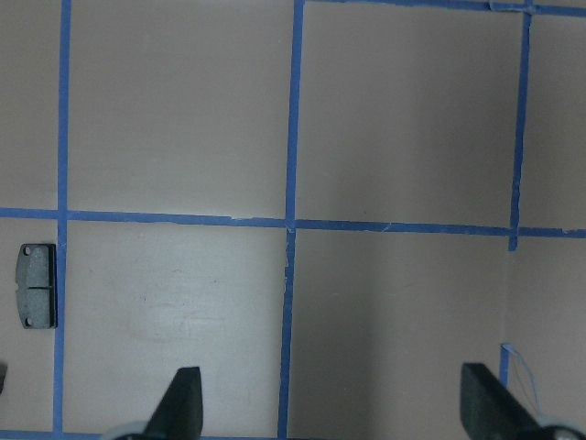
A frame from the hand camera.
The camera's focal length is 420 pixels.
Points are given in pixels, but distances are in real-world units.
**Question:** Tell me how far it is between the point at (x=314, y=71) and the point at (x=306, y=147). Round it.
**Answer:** 0.08 meters

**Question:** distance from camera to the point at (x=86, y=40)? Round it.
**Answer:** 0.44 meters

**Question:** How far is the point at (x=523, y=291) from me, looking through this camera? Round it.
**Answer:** 0.46 meters

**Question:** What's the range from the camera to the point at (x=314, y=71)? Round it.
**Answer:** 0.45 meters

